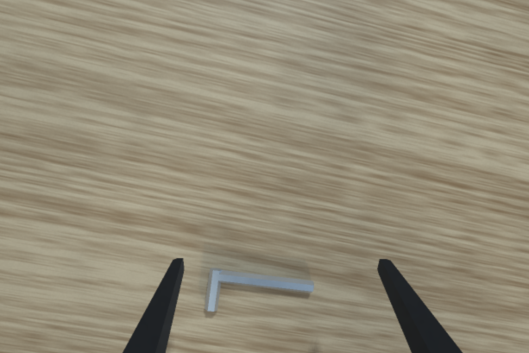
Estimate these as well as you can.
<question>If I want the fingers aimed exactly at the hex key located at 250,280, how do I shift them without going forward? I need it in cm.</question>
<answer>1.1 cm left / 3.4 cm down</answer>
<question>How far away along the pointing direction is the hex key located at 250,280 from the gripper fingertips? I need it in cm.</question>
<answer>3.2 cm</answer>
<question>Which side would I find point 374,104 on relative to my fingers, left or right?</question>
<answer>Right</answer>
<question>Going 16 cm along the direction the fingers point: short of point 374,104 still? (Y/N)</question>
<answer>N</answer>
